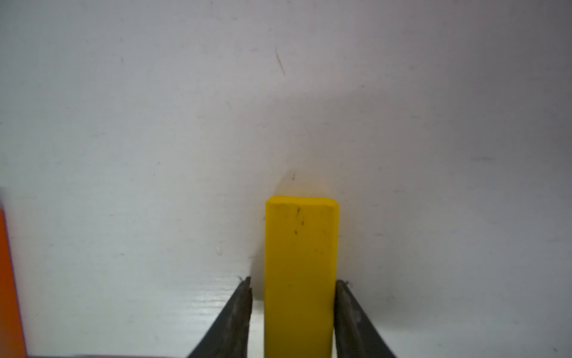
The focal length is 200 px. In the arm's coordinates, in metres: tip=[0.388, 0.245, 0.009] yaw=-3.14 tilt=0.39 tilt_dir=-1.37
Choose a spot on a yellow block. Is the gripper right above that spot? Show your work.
Yellow block: at (300, 272)
Going straight down, the gripper lands at: (296, 294)
Offset right in the picture: about 0.002 m
Offset up in the picture: about 0.016 m
Picture right, in the arm's axes = (cos(yaw), sin(yaw)) = (cos(-3.14), sin(-3.14)) = (-1.000, -0.002)
Picture up, in the arm's axes = (-sin(yaw), cos(yaw)) = (0.002, -1.000)
Move = offset right * picture right + offset up * picture up = 0.002 * (-1.000, -0.002) + 0.016 * (0.002, -1.000) = (-0.002, -0.016) m
Goal = tip + move = (0.388, 0.245) + (-0.002, -0.016) = (0.386, 0.229) m
Length of the move = sqrt((-0.002)^2 + (-0.016)^2) = 0.016 m
Lined up (within 0.02 m)? 0.016 < 0.02, so yes
